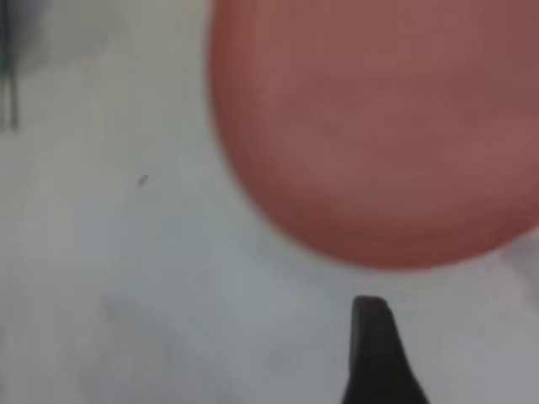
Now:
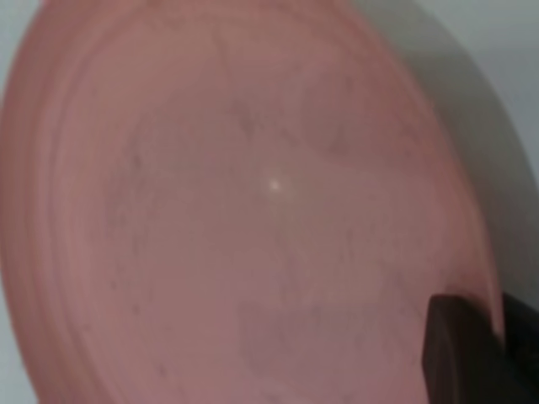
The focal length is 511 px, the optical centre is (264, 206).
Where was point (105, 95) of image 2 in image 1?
out of view
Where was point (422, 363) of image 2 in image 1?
on the gripper
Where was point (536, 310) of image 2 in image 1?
on the gripper
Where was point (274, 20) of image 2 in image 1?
out of view
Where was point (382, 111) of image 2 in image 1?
out of view
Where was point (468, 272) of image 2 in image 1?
out of view
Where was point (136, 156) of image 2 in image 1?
out of view
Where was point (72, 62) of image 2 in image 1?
out of view
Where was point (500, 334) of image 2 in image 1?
on the gripper
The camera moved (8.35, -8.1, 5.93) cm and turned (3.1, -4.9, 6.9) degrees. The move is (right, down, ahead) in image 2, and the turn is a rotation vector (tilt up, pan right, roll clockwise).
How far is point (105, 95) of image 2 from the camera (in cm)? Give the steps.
Match in image 1: out of view, so can't triangulate
Estimated depth ≈ 19.2 cm
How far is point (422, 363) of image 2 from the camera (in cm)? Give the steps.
Match in image 1: it moves with the camera, so can't triangulate
Estimated depth ≈ 12.0 cm
